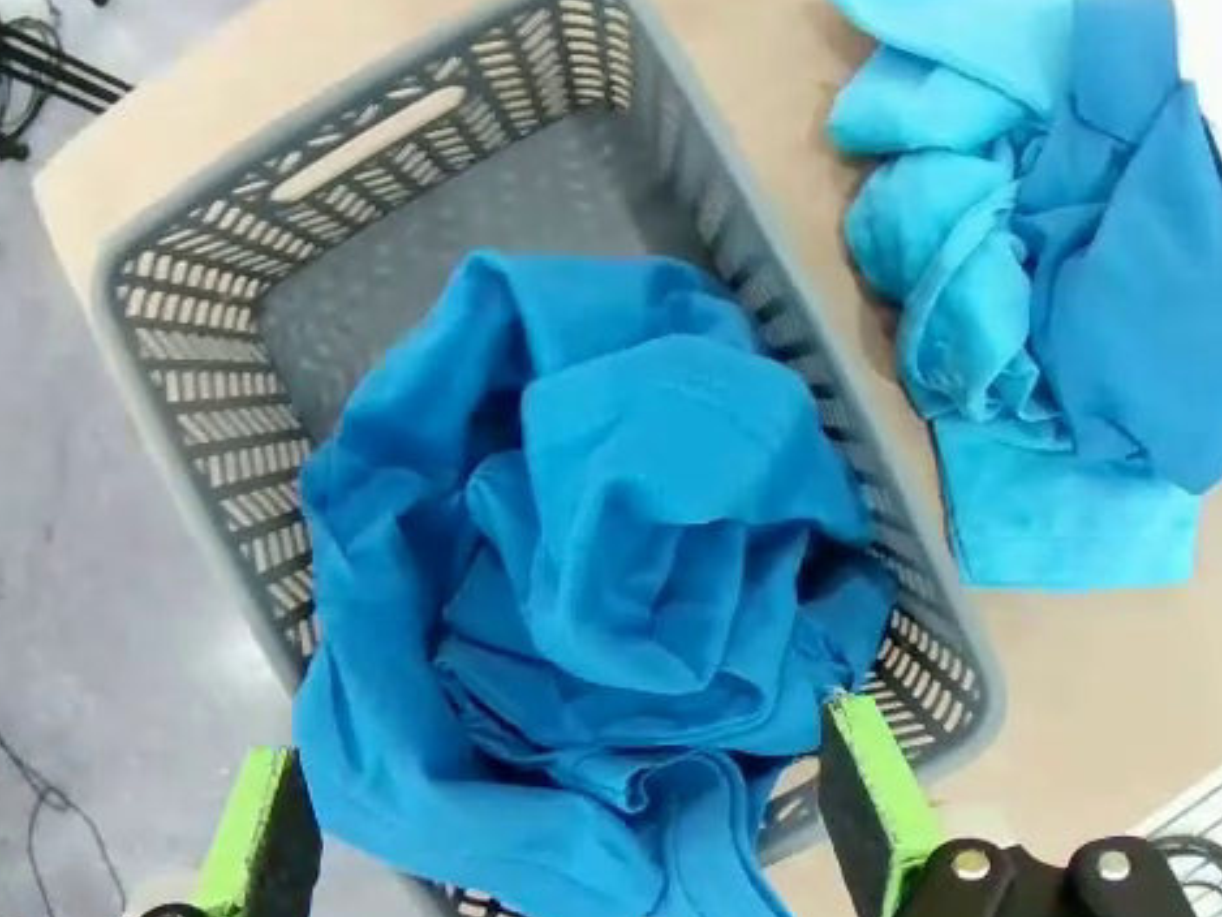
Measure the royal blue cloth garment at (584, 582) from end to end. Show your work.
Real size: about 23.6 cm
Edges: (499, 901), (671, 259)
Size in pixels = sqrt((671 - 499)^2 + (901 - 259)^2) = 665 px
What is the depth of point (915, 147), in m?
0.35
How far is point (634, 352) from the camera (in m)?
0.29
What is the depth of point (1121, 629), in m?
0.41
